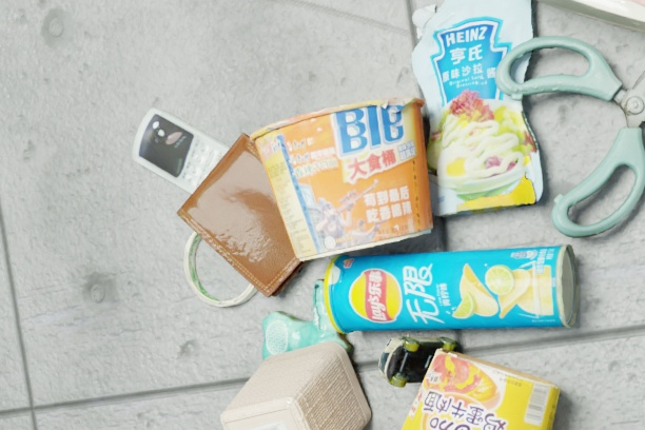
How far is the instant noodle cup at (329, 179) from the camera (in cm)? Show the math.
Edge pixels: (249, 140), (422, 104)
Physical size across the view ≈ 15.0 cm
Size in the image = sqrt((422 - 249)^2 + (140 - 104)^2) = 177 px
Focal length ≈ 970 px
Distance = focal length * physical size / size in the image = 970 * 15.0 / 177 = 82.2 cm
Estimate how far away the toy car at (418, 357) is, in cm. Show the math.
Edge pixels: (383, 350), (458, 350)
Physical size across the view ≈ 6.5 cm
Size in the image = 458 - 383 = 75 px
Distance = focal length * physical size / size in the image = 970 * 6.5 / 75 = 84.1 cm
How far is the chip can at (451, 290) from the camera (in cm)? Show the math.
Edge pixels: (324, 293), (578, 285)
Physical size across the view ≈ 21.8 cm
Size in the image = sqrt((578 - 324)^2 + (293 - 285)^2) = 254 px
Distance = focal length * physical size / size in the image = 970 * 21.8 / 254 = 83.3 cm
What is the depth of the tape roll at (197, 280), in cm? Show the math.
Edge pixels: (186, 241), (249, 300)
Physical size across the view ≈ 8.4 cm
Size in the image = sqrt((249 - 186)^2 + (300 - 241)^2) = 86 px
Distance = focal length * physical size / size in the image = 970 * 8.4 / 86 = 94.7 cm
